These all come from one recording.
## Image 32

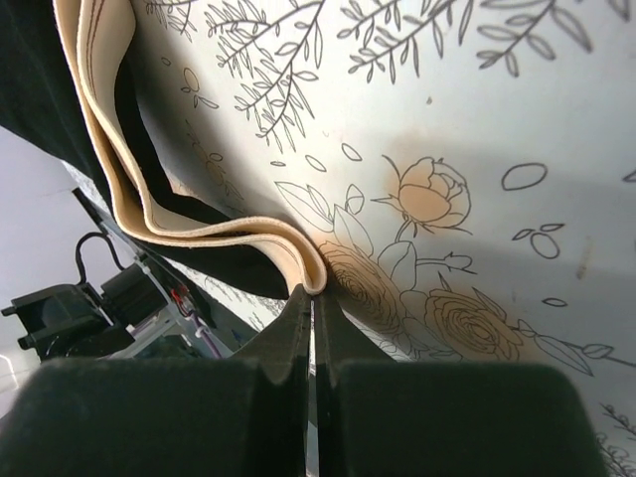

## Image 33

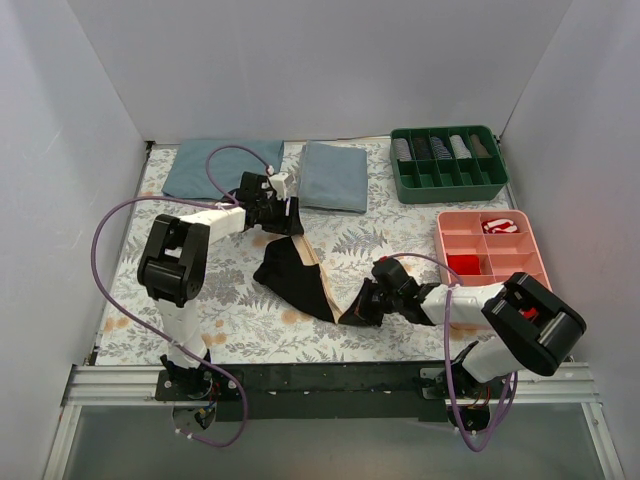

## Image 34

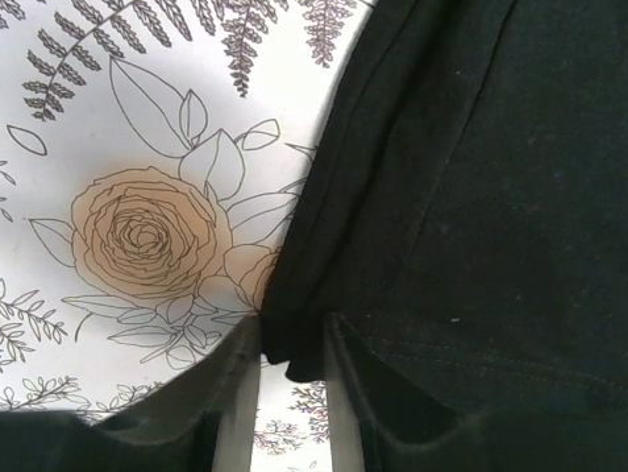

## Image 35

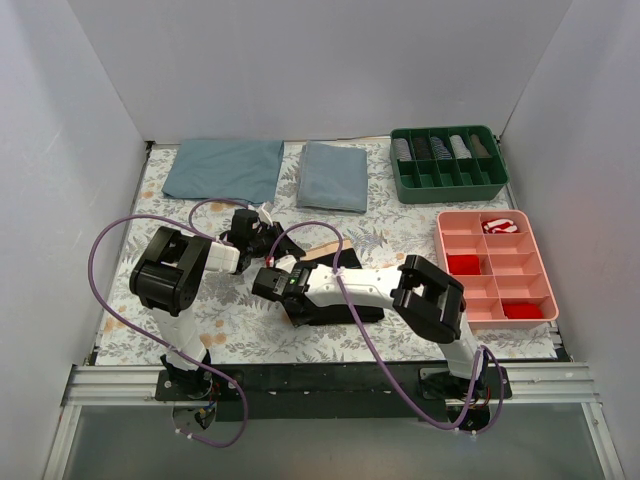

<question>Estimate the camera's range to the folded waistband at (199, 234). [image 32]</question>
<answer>13.5cm</answer>
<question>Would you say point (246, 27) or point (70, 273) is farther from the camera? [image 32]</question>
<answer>Point (70, 273)</answer>
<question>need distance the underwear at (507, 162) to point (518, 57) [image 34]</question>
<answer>2.5cm</answer>
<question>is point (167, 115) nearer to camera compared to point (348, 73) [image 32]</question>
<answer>No</answer>
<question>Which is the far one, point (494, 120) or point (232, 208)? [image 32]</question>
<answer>Point (232, 208)</answer>
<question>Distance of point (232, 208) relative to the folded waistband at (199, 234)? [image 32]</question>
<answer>3.9cm</answer>
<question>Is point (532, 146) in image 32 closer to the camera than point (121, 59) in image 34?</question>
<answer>Yes</answer>
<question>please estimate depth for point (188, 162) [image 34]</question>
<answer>12.4cm</answer>
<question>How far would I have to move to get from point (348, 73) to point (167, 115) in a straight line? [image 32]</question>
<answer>11.0cm</answer>
